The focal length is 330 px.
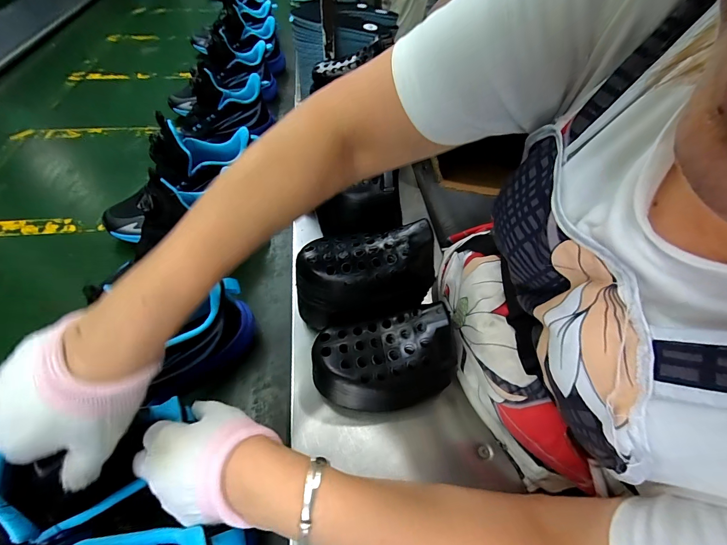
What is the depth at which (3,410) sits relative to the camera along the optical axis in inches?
7.28

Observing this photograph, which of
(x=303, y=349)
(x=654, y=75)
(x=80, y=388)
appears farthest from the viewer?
(x=303, y=349)

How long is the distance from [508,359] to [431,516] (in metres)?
0.148

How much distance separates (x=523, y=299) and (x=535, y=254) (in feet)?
0.162

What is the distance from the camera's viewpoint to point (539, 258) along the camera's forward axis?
22.2 centimetres

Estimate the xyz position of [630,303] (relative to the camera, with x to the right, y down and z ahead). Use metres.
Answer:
(0.140, 0.016, 0.171)

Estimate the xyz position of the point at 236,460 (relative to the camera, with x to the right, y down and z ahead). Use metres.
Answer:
(-0.087, 0.129, 0.222)

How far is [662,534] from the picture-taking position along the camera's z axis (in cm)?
16.0

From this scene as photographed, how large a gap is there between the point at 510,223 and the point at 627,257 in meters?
0.080

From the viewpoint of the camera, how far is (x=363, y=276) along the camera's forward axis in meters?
0.333

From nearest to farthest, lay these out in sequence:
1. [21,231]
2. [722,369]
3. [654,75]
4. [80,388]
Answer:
1. [722,369]
2. [654,75]
3. [80,388]
4. [21,231]

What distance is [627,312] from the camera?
0.557 feet

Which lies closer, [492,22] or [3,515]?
[492,22]

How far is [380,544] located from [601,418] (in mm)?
151

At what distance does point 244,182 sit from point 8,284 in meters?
0.532

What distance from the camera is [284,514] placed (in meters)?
0.212

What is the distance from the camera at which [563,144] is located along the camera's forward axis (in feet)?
0.658

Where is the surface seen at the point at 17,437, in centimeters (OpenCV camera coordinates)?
(-19.9, 9.5, 18.8)

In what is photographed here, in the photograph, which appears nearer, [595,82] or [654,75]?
[654,75]

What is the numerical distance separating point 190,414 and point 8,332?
364 millimetres

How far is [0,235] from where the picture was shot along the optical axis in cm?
55.6

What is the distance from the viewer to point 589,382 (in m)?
0.181

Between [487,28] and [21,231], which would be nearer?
[487,28]
